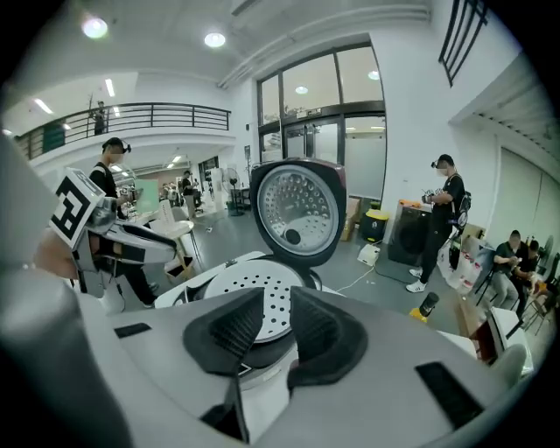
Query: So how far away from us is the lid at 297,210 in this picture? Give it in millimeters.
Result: 320 millimeters
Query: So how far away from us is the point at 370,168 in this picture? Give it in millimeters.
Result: 2281 millimeters
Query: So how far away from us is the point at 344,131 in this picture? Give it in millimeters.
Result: 2344 millimeters
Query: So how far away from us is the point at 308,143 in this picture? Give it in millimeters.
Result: 2950 millimeters
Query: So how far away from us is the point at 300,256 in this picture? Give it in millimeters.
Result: 352 millimeters
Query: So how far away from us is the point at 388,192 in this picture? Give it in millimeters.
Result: 2025 millimeters
